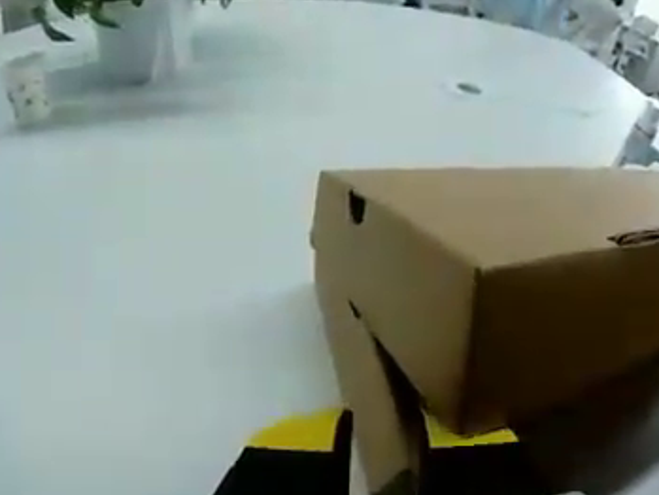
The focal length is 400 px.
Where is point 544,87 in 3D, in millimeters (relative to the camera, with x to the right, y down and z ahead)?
(396, -299, 628)

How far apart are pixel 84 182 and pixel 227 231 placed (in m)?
0.169

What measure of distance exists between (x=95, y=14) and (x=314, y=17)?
52.9cm

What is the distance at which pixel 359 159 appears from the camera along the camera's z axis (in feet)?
1.261

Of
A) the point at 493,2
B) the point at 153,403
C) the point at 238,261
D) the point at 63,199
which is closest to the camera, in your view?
the point at 153,403

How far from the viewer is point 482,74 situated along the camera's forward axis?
61.6 centimetres

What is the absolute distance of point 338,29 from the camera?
28.00 inches

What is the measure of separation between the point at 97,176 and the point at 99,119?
0.411 ft

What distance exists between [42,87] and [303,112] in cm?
34.7

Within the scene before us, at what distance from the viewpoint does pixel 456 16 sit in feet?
3.181

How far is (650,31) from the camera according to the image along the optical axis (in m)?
2.941

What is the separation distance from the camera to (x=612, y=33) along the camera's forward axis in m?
2.327

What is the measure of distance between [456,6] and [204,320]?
2.910m

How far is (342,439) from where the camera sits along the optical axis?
3.66 inches

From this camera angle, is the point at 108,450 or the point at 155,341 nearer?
the point at 108,450

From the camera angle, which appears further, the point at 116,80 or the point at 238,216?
the point at 116,80

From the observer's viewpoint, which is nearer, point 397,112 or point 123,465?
point 123,465

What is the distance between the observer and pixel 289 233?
12.09 inches

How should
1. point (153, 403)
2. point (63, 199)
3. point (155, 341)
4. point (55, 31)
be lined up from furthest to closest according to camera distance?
point (55, 31), point (63, 199), point (155, 341), point (153, 403)

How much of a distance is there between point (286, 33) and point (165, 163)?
1.467 feet

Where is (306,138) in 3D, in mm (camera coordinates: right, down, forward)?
(-24, -111, 403)

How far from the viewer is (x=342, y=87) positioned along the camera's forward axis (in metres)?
0.504

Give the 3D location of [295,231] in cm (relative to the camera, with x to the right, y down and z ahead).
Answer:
(-2.6, -1.2, 30.9)
